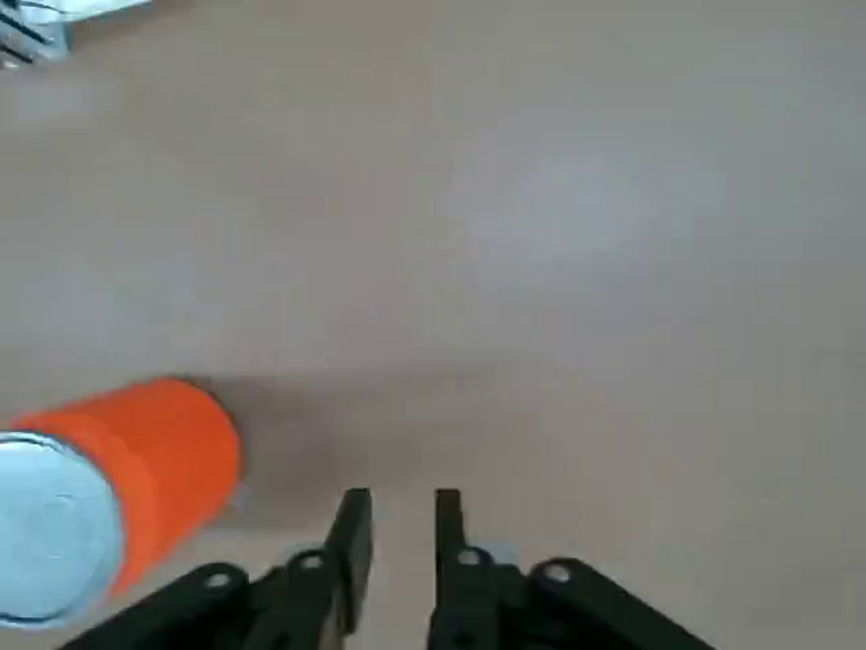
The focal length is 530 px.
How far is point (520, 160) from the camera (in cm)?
55.8
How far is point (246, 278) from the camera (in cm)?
59.4
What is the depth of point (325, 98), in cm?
57.0
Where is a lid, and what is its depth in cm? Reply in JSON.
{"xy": [61, 527], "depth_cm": 40.8}
